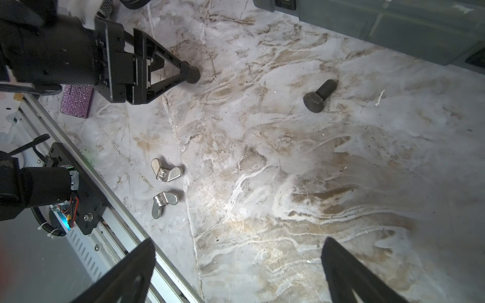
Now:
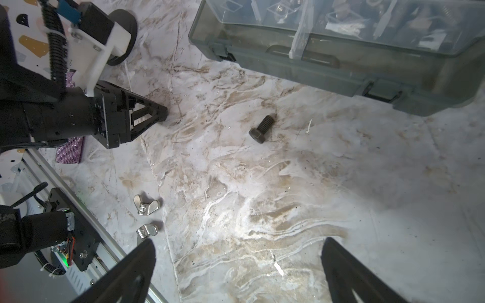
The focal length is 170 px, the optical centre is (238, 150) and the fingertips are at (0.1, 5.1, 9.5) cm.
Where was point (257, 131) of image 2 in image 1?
[318, 95]
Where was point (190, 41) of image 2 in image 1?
out of view
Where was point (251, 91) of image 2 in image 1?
[307, 51]
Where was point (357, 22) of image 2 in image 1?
out of view
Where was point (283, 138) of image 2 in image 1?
[344, 109]
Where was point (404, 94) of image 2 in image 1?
out of view
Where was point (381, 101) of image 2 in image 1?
[482, 73]
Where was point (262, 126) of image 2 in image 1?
[323, 91]
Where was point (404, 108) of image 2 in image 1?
out of view
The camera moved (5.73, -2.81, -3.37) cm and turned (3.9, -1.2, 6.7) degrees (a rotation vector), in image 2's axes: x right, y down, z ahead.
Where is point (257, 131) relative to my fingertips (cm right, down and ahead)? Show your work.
Match in image 1: (318, 95)
Lens distortion: small
Without the rotation = (318, 95) rotated by (-3.9, 1.2, -6.7) degrees = (314, 98)
Shift in x = 314 - 257 = 57 px
Pixels from centre = 314 - 238 = 76 px
Depth = (focal length · move right - pixels from centre · move ahead) / shift = (170 · 5.73 - 76 · (-3.37)) / 57 = (974.1 - (-256.12)) / 57 = 1230.22 / 57 = 21.6 cm
Right of the camera = (x - centre x) · depth / focal length = (257 - 238) · 21.6 / 170 = 2.4 cm
Down from the camera = (y - centre y) · depth / focal length = (131 - 150) · 21.6 / 170 = -2.4 cm
From the fingertips = (right, down, depth) - fingertips = (2.4, -2.4, 21.6) - (0.1, 5.1, 9.5) = (2.3, -7.5, 12.1) cm
Between the fingers? no
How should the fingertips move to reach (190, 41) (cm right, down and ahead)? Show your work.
Match in image 1: out of view, so can't triangulate
Depth by eye ≈ 23.9 cm
Right of the camera ≈ -6.8 cm
Down from the camera ≈ -14.2 cm
From the fingertips = (right, down, depth) - fingertips = (-6.8, -14.2, 23.9) - (0.1, 5.1, 9.5) = (-6.9, -19.3, 14.4) cm
Between the fingers? no
